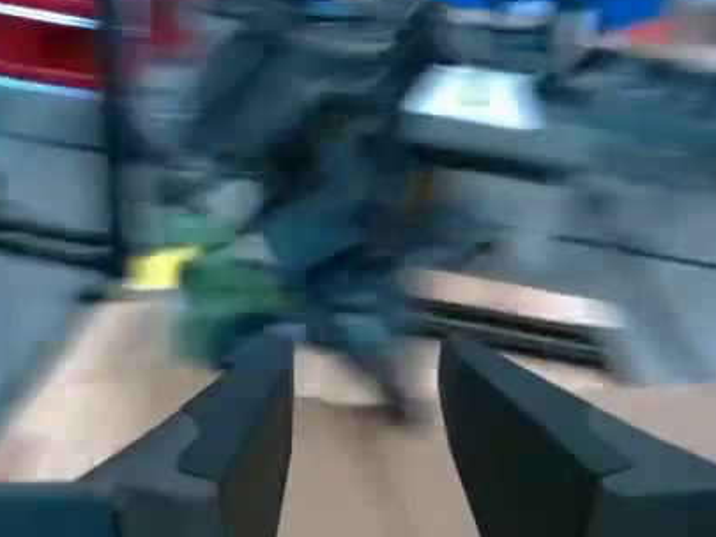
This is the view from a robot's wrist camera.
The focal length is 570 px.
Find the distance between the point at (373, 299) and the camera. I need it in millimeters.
359 mm.
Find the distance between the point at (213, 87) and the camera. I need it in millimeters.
312 mm.
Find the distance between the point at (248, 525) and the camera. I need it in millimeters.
67 mm.
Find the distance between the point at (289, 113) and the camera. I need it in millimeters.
326 mm.
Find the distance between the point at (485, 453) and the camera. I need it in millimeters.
87 mm.
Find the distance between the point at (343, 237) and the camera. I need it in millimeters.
349 mm.
